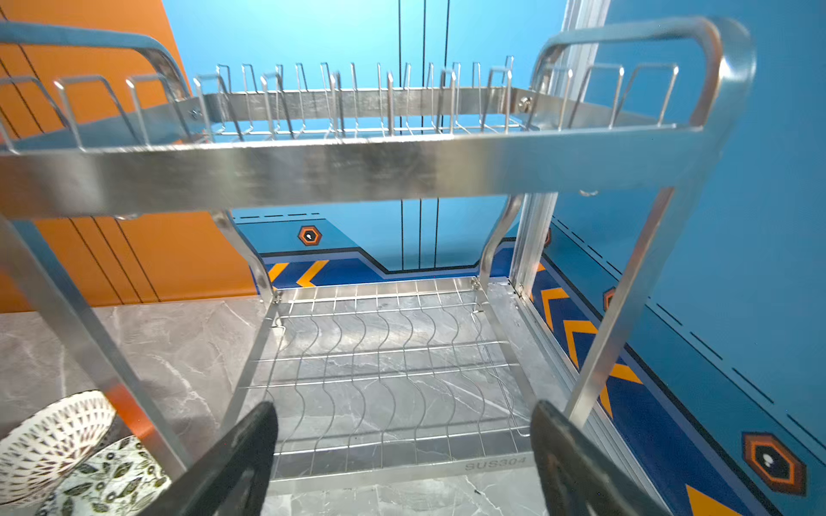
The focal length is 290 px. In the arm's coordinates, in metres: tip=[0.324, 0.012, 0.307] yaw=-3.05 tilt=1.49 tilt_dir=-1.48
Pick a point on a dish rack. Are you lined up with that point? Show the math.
Dish rack: pixel (357, 170)
Spot straight below the gripper: below the picture
Gap right in the picture ≈ -0.024 m
Gap up in the picture ≈ 0.091 m
Picture right, in the arm's axes = (cos(yaw), sin(yaw)) = (cos(-3.05), sin(-3.05)) = (-0.996, -0.091)
Picture up, in the arm's axes = (-sin(yaw), cos(yaw)) = (0.091, -0.996)
Move = gap right * picture right + gap up * picture up = -0.024 * (-0.996, -0.091) + 0.091 * (0.091, -0.996) = (0.032, -0.088) m
Goal = tip + move = (0.324, 0.012) + (0.032, -0.088) = (0.356, -0.076) m
Length of the move = sqrt(0.032^2 + (-0.088)^2) = 0.094 m
Lined up (within 0.02 m)? 0.094 >= 0.02, so no
